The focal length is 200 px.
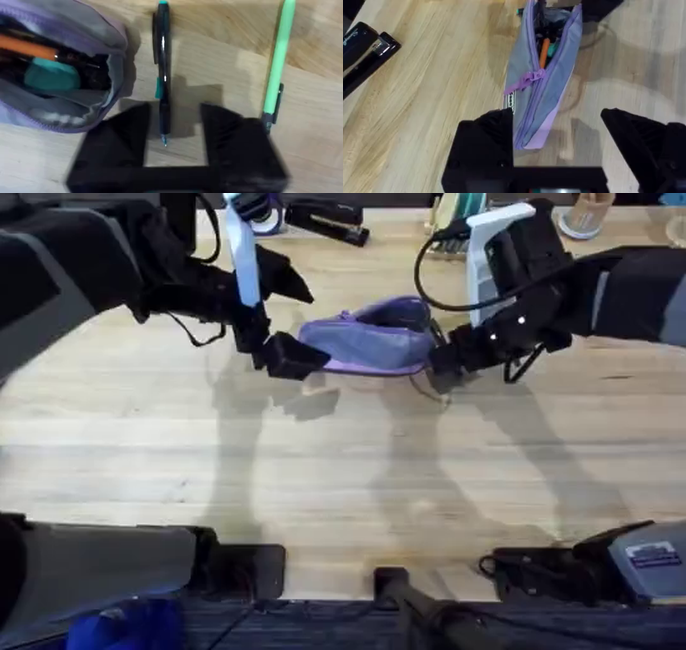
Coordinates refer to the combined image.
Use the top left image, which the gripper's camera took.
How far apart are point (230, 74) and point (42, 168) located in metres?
0.238

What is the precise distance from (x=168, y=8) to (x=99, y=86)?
0.100 meters

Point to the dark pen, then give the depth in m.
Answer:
[163,70], 0.189 m

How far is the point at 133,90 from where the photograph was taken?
202 millimetres

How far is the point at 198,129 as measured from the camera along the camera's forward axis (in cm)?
21.5

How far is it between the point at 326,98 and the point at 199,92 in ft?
0.440

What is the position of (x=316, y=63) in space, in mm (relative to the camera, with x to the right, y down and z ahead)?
(143, -31, 195)

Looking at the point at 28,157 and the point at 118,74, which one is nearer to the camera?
the point at 118,74

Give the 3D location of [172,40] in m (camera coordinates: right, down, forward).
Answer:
(-0.001, -0.051, 0.189)

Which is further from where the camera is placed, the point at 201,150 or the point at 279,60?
the point at 201,150

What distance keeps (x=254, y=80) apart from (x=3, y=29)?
0.222 meters

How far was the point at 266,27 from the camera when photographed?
0.186 metres

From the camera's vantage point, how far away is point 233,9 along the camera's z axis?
18.1 cm

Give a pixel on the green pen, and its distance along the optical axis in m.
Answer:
(278, 59), 0.187 m

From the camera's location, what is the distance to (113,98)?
7.18 inches

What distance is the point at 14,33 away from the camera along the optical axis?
0.510 feet

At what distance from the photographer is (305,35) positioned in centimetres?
18.8

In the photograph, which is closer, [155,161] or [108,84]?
[108,84]

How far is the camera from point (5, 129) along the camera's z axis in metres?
0.215
